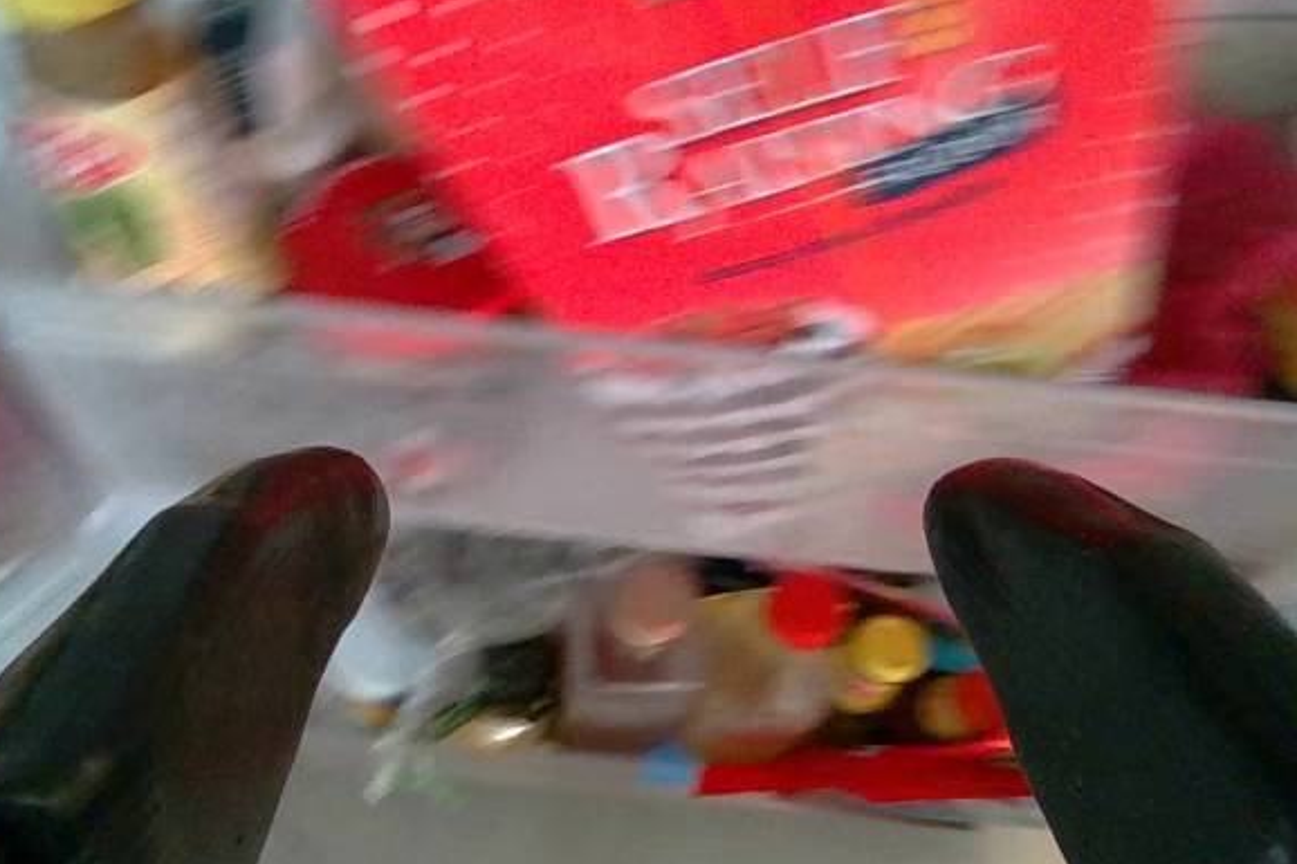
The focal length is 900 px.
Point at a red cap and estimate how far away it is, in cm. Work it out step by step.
Pixel: (811, 611)
Opposite edges: (768, 611), (849, 611)
Span in the image = 849 − 768 = 81 px
Physical span ≈ 3.9 cm
Depth = focal length × physical span ÷ span in the image = 900 × 3.9 ÷ 81 = 43.3 cm
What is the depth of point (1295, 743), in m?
0.06
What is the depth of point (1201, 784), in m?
0.06
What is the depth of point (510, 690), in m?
0.49
